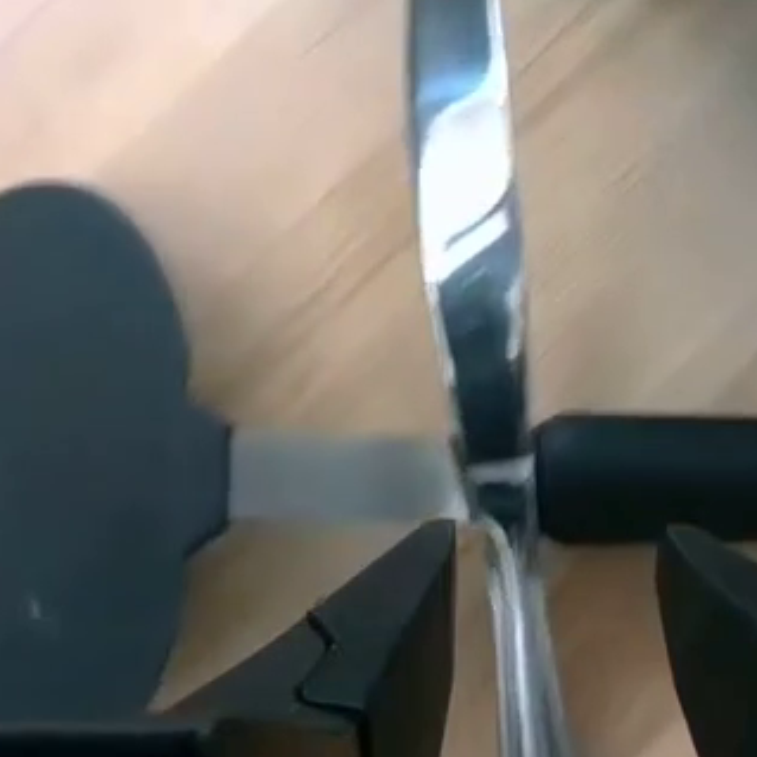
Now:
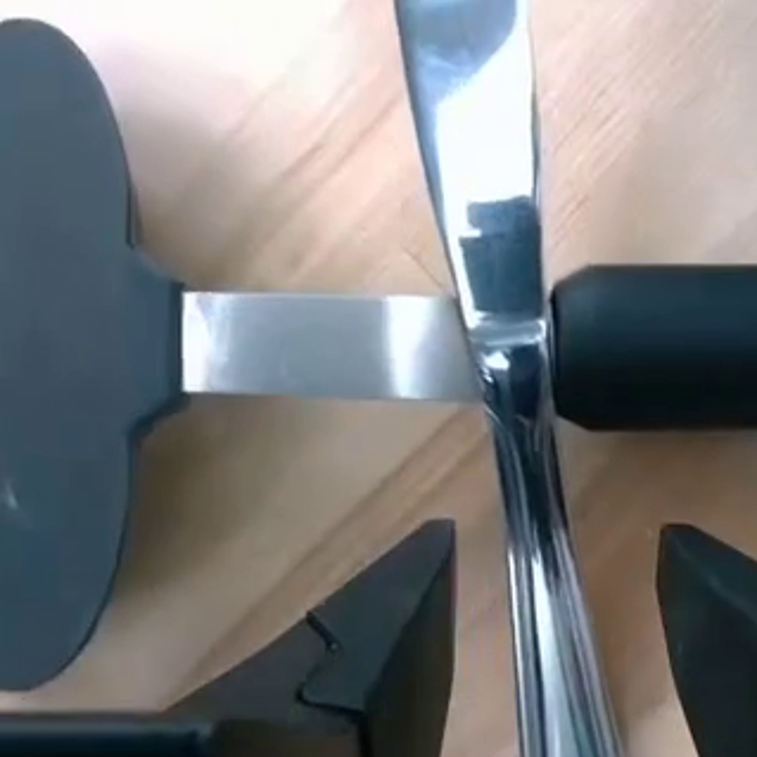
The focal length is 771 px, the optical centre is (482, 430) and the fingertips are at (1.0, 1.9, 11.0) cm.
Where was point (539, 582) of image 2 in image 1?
[521, 660]
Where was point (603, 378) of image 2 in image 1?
[577, 500]
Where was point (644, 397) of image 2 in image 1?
[606, 525]
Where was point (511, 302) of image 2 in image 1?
[502, 439]
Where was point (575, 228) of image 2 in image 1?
[541, 377]
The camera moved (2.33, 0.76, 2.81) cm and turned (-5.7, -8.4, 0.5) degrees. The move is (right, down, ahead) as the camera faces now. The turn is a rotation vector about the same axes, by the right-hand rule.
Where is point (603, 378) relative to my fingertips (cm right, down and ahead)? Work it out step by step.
Same point in image 1: (577, 500)
Lens distortion: small
Corrected for the turn = (577, 500) rotated by (5.7, 8.4, -0.5) degrees = (694, 423)
Disparity in x = 694 - 603 = 91 px
Pixels from centre = 694 - 482 = 212 px
Depth = (focal length × move right - pixels from centre × move ahead) / disparity = (771 × 2.33 - 212 × 2.81) / 91 = (1796.43 - 595.72) / 91 = 1200.71 / 91 = 13.2 cm
Right of the camera = (x - centre x) × depth / focal length = (603 - 482) × 13.2 / 771 = 2.1 cm
Down from the camera = (y - centre y) × depth / focal length = (378 - 430) × 13.2 / 771 = -0.9 cm
From the fingertips = (right, down, depth) - fingertips = (2.1, -0.9, 13.2) - (1.0, 1.9, 11.0) = (1.1, -2.8, 2.2) cm
Would the fingertips close on that exact spot? no
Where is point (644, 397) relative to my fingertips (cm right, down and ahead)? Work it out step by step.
Same point in image 1: (606, 525)
Lens distortion: small
Corrected for the turn = (606, 525) rotated by (5.7, 8.4, -0.5) degrees = (725, 448)
Disparity in x = 725 - 644 = 81 px
Pixels from centre = 725 - 482 = 243 px
Depth = (focal length × move right - pixels from centre × move ahead) / disparity = (771 × 2.33 - 243 × 2.81) / 81 = (1796.43 - 682.83) / 81 = 1113.6 / 81 = 13.7 cm
Right of the camera = (x - centre x) × depth / focal length = (644 - 482) × 13.7 / 771 = 2.9 cm
Down from the camera = (y - centre y) × depth / focal length = (397 - 430) × 13.7 / 771 = -0.6 cm
From the fingertips = (right, down, depth) - fingertips = (2.9, -0.6, 13.7) - (1.0, 1.9, 11.0) = (1.9, -2.5, 2.7) cm
Would the fingertips close on that exact spot? no
